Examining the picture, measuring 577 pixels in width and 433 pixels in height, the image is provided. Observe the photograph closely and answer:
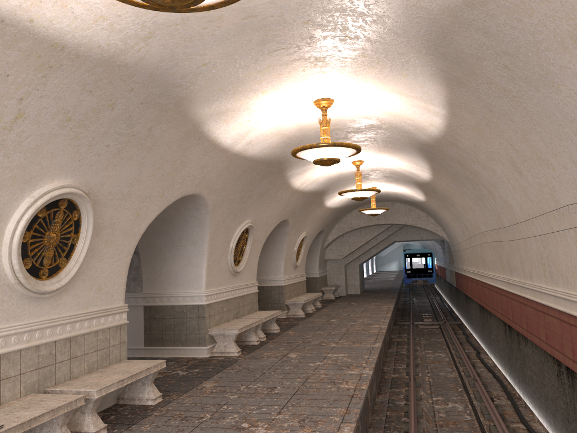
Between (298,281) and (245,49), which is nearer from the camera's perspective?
(245,49)

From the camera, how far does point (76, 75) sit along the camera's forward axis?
14.3 ft

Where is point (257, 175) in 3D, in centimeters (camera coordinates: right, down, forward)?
(-60, -80, 962)

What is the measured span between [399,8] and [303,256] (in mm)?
14072

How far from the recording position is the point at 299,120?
26.3ft

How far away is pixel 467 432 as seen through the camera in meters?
8.05

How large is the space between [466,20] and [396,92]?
8.42ft

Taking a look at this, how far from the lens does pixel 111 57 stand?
444 cm

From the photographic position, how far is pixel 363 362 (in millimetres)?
8277

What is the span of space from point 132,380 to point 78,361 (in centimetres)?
66

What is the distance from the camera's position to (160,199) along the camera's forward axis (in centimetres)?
708

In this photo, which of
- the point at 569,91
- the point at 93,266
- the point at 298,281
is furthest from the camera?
the point at 298,281

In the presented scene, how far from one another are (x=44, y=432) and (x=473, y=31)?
524 centimetres

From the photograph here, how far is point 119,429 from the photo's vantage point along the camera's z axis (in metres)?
5.36

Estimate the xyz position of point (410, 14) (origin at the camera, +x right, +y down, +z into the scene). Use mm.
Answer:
(1037, -1712, 4247)

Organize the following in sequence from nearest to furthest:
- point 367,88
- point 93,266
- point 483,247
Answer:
point 93,266
point 367,88
point 483,247

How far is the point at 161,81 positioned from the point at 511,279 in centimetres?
718

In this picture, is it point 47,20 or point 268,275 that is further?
point 268,275

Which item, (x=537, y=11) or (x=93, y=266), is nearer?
(x=537, y=11)

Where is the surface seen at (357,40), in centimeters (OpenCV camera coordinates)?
(71, -180, 512)

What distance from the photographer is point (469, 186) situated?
942cm

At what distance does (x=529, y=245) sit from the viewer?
7313mm

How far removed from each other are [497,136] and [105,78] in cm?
432
